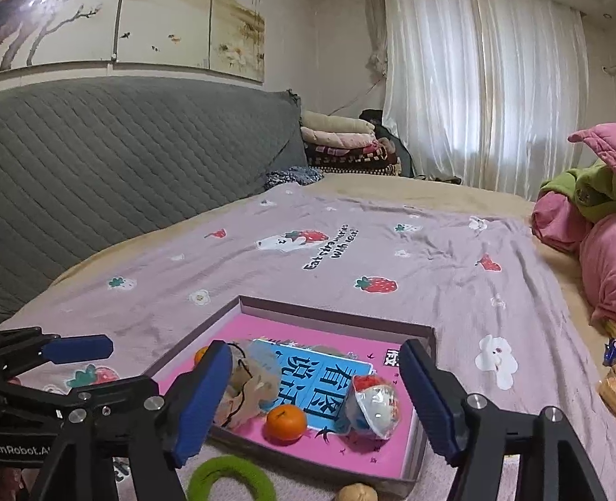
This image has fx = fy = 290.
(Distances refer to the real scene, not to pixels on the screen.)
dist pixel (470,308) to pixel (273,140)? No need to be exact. approx. 1434 millimetres
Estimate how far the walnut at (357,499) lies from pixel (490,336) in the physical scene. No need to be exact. approx. 310 millimetres
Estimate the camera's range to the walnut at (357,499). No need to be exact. approx. 147 millimetres
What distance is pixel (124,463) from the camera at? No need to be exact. approx. 181 millimetres
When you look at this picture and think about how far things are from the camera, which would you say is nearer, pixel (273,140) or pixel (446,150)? pixel (273,140)
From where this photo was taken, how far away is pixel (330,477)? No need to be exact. approx. 177 millimetres
